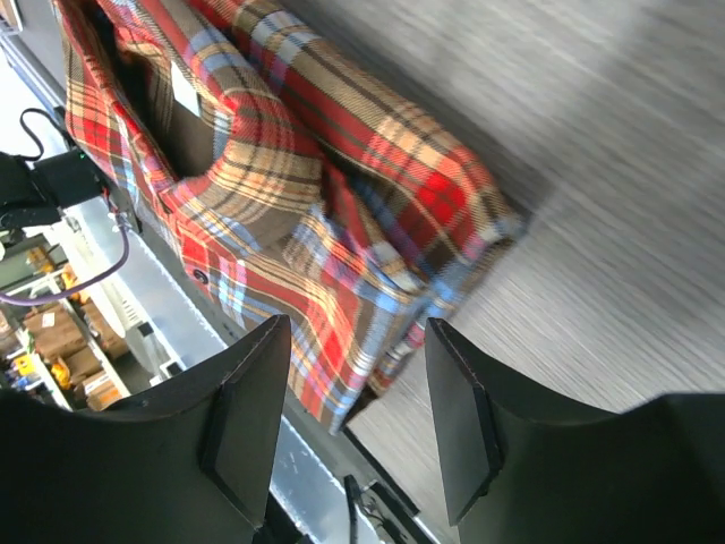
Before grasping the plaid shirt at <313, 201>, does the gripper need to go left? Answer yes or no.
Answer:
Yes
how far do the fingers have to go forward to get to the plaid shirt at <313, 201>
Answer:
4 cm
